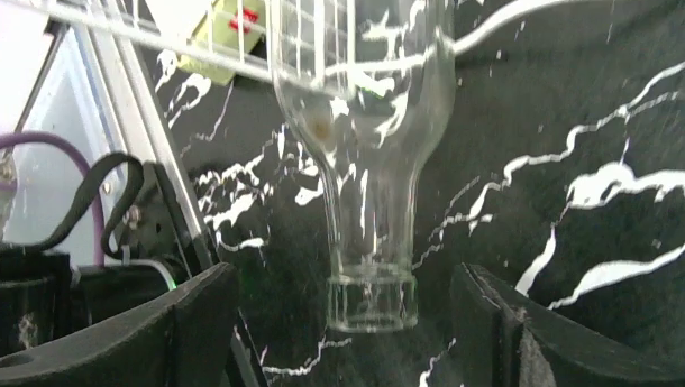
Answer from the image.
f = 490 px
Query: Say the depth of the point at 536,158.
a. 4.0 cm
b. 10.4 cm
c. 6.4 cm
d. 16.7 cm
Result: d
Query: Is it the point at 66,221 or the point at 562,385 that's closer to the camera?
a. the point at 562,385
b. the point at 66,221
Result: a
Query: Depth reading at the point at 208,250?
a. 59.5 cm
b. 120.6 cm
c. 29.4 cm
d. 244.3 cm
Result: c
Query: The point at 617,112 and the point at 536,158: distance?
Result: 2.9 cm
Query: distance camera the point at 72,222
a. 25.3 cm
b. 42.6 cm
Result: a
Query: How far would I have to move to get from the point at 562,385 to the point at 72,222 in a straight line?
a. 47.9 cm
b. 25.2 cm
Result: b
